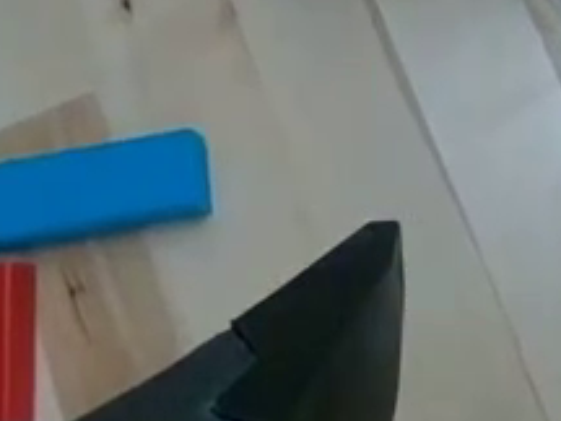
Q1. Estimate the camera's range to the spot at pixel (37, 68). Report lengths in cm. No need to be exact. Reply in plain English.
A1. The distance from the camera to the spot at pixel (37, 68) is 30 centimeters.

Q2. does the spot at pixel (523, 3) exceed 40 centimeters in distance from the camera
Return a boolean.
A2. false

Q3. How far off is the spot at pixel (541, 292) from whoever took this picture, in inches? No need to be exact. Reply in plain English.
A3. The distance between the lens and the spot at pixel (541, 292) is 10 inches.

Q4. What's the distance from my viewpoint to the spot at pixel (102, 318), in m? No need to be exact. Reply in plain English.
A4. From where the picture was taken, the spot at pixel (102, 318) is about 0.28 meters away.

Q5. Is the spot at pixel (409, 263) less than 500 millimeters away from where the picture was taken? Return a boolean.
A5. true

